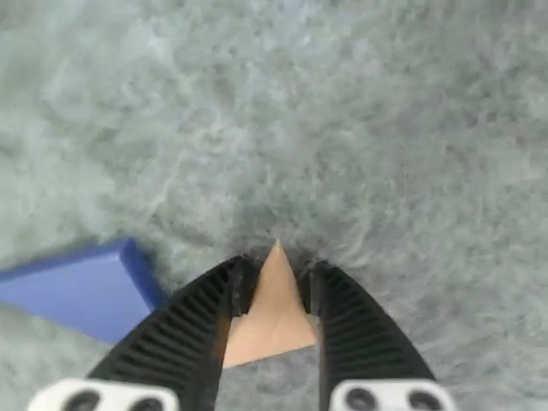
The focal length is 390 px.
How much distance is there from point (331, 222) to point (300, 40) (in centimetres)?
5.0

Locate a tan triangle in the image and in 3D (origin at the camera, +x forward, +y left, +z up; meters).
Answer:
(272, 312), at (0.117, 0.003, -0.032)

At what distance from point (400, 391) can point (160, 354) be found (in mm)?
50

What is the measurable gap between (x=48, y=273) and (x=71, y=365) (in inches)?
1.53

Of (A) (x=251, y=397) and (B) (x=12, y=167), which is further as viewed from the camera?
(A) (x=251, y=397)

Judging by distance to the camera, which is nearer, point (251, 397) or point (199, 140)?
point (199, 140)

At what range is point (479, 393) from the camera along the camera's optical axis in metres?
0.138

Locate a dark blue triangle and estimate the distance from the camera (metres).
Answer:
(82, 290), 0.109 metres

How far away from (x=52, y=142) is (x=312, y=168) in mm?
70

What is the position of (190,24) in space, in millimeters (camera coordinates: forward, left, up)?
(95, 22, 44)

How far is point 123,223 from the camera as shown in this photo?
4.37 inches

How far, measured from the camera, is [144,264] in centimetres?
11.4

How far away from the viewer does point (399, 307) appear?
124 mm

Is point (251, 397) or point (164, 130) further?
point (251, 397)

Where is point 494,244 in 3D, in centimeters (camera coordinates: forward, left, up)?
(11.8, -6.5, -1.2)

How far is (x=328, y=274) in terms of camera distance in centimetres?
11.3

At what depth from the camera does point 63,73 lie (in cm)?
9.7

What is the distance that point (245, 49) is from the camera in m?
0.097

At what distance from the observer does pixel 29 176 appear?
0.346 feet
